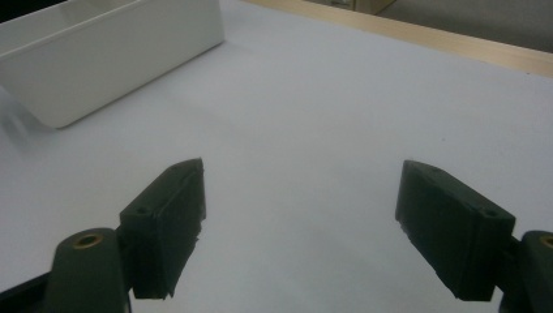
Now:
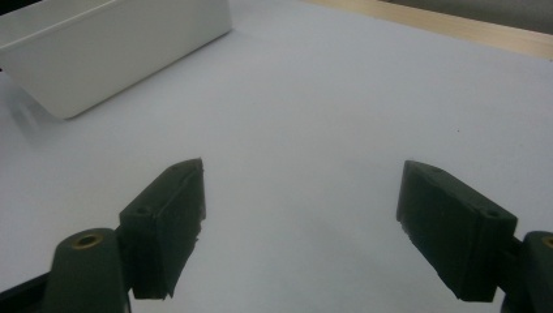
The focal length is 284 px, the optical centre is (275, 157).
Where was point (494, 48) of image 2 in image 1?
[475, 61]
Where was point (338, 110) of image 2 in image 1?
[329, 119]
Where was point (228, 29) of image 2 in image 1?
[221, 40]
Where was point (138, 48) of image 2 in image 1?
[132, 59]
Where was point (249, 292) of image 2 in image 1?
[244, 298]
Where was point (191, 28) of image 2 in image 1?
[184, 39]
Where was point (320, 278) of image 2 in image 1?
[313, 282]
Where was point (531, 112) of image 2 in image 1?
[510, 121]
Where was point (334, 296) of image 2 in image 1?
[327, 300]
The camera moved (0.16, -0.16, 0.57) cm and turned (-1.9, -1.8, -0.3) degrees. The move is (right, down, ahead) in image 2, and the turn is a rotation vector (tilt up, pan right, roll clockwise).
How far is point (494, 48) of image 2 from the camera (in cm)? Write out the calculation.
In image 1: (475, 61)
Lens distortion: small
With the camera's turn undone = (475, 61) rotated by (1.9, 1.8, 0.3) degrees = (492, 49)
Parallax in x = 492 - 494 = -2 px, too small to triangulate
Estimated depth ≈ 29.2 cm
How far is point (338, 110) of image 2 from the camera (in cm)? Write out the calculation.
In image 1: (329, 119)
Lens distortion: small
With the camera's turn undone = (329, 119) rotated by (1.9, 1.8, 0.3) degrees = (339, 109)
Parallax in x = 339 - 338 = 1 px, too small to triangulate
Estimated depth ≈ 27.2 cm
